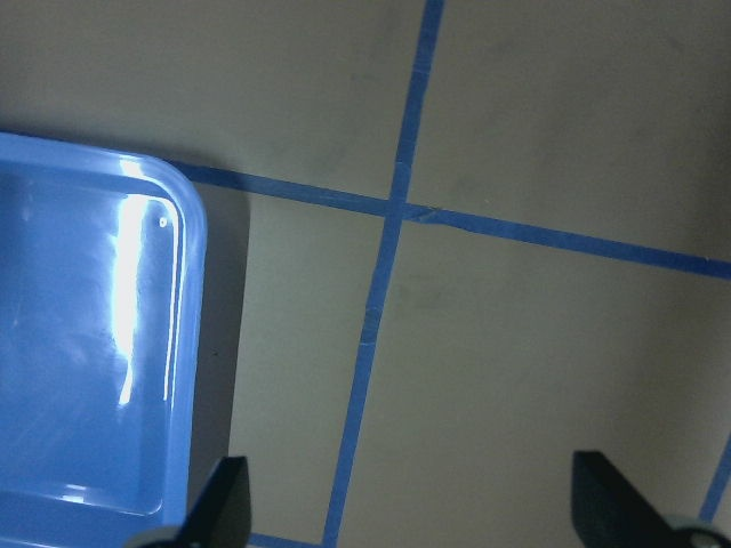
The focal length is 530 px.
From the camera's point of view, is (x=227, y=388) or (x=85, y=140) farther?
(x=227, y=388)

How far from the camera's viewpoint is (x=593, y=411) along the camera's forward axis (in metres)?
0.330

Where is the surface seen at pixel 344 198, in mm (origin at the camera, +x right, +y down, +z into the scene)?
(-14, -44, 307)

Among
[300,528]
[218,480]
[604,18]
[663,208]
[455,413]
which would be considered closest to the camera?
[218,480]

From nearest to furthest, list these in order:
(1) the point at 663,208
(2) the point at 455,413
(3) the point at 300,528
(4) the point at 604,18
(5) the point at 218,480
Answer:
(5) the point at 218,480, (4) the point at 604,18, (1) the point at 663,208, (2) the point at 455,413, (3) the point at 300,528

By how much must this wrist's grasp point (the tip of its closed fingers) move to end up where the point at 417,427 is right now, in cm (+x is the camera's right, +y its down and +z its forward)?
(2.0, 4.0, 17.8)

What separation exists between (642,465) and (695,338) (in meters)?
0.088

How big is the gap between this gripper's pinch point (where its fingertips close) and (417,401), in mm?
176

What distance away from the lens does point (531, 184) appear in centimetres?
30.0

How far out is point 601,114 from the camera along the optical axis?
0.290m

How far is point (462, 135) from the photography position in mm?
296

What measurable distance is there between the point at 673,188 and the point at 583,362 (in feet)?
0.368

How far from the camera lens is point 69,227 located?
0.318 metres

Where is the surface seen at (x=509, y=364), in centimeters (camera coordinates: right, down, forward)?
(8.7, 5.6, 32.5)

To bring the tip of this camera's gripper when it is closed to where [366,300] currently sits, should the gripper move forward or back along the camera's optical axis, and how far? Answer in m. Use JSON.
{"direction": "forward", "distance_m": 0.160}

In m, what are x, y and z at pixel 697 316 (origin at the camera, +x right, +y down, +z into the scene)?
(0.194, 0.025, 0.313)

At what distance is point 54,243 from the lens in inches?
12.63

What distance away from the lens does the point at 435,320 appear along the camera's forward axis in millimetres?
321

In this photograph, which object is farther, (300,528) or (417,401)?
(300,528)

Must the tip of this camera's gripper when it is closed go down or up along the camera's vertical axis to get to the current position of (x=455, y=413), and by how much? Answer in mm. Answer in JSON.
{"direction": "down", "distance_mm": 30}

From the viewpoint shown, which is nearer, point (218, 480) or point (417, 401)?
point (218, 480)

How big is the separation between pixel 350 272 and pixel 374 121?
88 mm

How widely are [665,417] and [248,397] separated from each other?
10.27 inches

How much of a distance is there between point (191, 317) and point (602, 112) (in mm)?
253

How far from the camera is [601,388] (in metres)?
0.326

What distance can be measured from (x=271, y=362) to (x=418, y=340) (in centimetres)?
9.3

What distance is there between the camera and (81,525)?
349mm
